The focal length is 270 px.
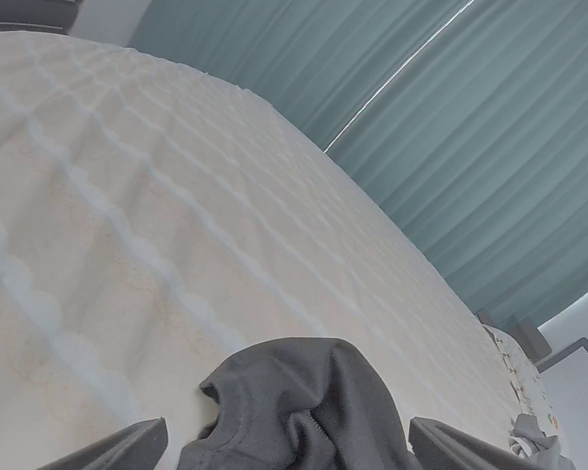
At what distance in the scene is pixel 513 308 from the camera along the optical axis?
1.374 metres

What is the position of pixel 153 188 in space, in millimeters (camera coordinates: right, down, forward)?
(-121, -44, 217)

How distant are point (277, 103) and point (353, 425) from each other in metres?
1.598

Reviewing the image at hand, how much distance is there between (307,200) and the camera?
18.41 inches

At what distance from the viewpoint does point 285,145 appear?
2.262ft

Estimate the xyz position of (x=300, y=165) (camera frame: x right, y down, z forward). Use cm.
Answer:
(1.5, -16.5, 63.5)

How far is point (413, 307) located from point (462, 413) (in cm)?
21.2

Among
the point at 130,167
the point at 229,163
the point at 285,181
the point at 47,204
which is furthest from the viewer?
the point at 285,181

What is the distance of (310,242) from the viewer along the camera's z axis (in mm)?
349

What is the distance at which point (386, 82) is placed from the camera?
1.272 metres

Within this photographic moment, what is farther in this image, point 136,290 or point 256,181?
point 256,181

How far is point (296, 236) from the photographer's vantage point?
33.4cm

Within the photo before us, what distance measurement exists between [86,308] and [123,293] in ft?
0.077

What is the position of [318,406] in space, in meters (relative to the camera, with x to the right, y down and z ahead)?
(0.016, 0.103, 0.138)

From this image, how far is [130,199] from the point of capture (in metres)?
0.190

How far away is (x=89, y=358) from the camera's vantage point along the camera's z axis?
9.4cm

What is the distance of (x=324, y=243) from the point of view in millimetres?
379

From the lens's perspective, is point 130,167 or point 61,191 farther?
point 130,167

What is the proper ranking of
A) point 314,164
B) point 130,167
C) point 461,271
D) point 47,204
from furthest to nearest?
point 461,271 > point 314,164 > point 130,167 > point 47,204

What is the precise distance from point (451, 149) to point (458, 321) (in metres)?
0.939

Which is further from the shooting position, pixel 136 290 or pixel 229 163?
pixel 229 163

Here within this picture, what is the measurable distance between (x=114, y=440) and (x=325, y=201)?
52.6 centimetres

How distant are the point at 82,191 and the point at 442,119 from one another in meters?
1.504
